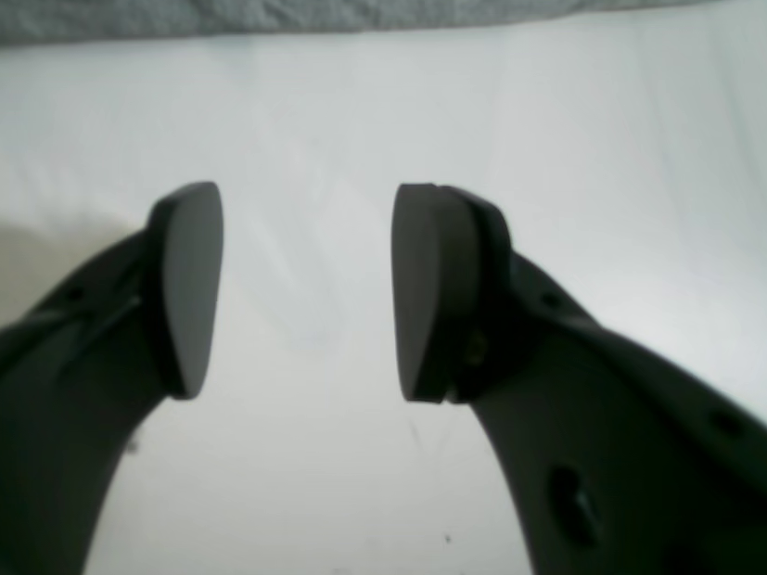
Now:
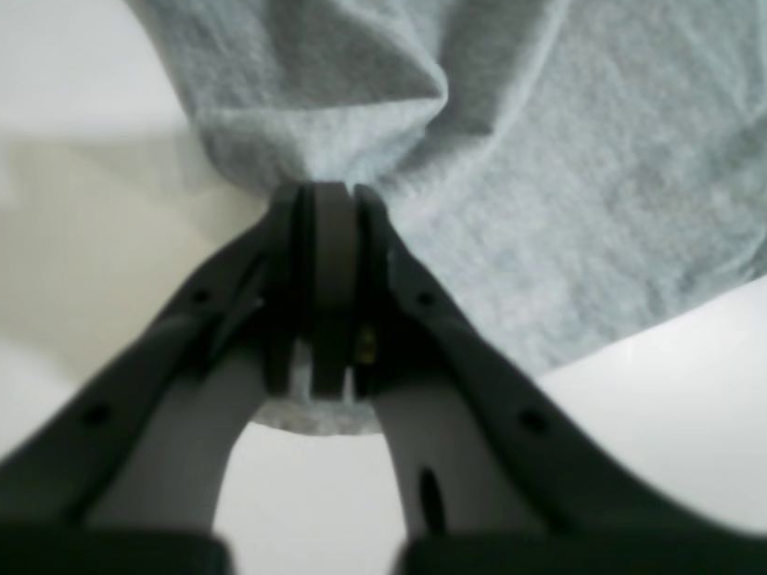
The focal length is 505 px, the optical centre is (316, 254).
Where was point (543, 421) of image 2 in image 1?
on the gripper
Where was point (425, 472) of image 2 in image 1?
on the gripper
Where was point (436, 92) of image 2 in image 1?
out of view
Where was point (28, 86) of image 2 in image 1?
out of view
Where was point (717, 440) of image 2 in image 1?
[575, 256]
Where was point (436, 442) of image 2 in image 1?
on the gripper
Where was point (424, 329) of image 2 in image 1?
on the gripper
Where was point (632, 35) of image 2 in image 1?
out of view
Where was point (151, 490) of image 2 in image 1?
on the gripper
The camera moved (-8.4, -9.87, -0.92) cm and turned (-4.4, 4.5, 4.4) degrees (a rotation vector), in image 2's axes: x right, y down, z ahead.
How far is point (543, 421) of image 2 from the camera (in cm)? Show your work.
In image 1: it moves with the camera, so can't triangulate
Estimated depth ≈ 6.4 cm
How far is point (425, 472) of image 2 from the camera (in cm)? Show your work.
In image 1: it moves with the camera, so can't triangulate
Estimated depth ≈ 8.3 cm
